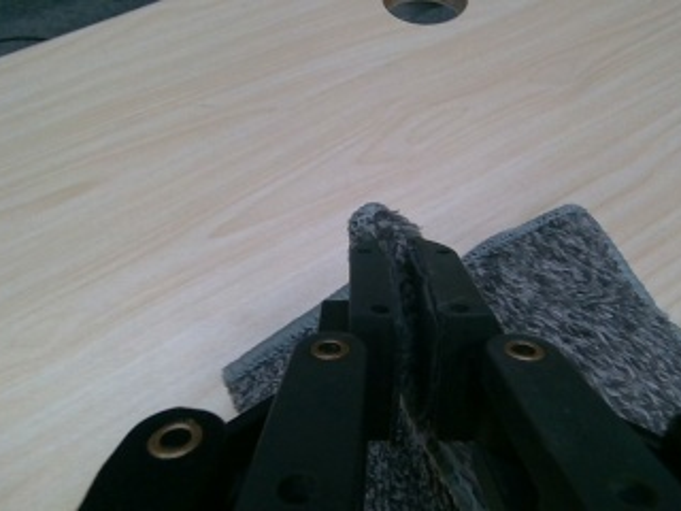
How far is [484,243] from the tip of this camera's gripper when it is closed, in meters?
0.087

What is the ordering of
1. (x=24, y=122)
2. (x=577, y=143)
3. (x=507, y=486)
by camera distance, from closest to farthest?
1. (x=507, y=486)
2. (x=577, y=143)
3. (x=24, y=122)

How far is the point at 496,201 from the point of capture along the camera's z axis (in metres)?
0.199

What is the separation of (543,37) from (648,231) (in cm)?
12.6

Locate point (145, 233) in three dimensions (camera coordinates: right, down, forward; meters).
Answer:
(-0.083, -0.010, 0.202)

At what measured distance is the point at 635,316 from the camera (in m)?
0.167

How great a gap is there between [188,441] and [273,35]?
9.76 inches

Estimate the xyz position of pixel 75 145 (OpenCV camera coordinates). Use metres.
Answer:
(-0.128, -0.053, 0.228)

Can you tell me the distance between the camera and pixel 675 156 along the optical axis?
0.674 ft

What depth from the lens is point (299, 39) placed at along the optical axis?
0.844 feet

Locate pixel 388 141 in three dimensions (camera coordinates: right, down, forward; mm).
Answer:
(23, -54, 218)

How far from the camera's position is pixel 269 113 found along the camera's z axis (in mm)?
231

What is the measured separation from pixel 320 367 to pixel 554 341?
0.125 m

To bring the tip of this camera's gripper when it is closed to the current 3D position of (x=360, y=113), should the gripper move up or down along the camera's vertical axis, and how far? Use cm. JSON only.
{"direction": "up", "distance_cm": 7.2}

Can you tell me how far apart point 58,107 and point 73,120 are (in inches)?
0.55

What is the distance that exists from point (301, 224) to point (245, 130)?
6.2 centimetres

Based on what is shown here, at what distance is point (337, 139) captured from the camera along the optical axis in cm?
22.1

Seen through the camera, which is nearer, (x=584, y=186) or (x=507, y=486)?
(x=507, y=486)

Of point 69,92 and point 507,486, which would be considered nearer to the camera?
point 507,486

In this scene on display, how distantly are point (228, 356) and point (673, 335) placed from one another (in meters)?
0.164

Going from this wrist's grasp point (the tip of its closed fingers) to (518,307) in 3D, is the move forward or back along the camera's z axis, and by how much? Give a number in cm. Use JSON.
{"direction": "forward", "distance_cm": 6.0}

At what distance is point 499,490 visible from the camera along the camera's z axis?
0.066 m

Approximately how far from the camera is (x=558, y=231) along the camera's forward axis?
0.607ft

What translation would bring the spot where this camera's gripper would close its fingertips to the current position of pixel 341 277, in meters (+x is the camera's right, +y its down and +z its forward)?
(-0.014, 0.007, 0.075)

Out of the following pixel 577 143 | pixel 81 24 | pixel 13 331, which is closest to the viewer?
pixel 13 331

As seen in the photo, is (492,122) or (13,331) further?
(492,122)

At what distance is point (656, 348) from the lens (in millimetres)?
161
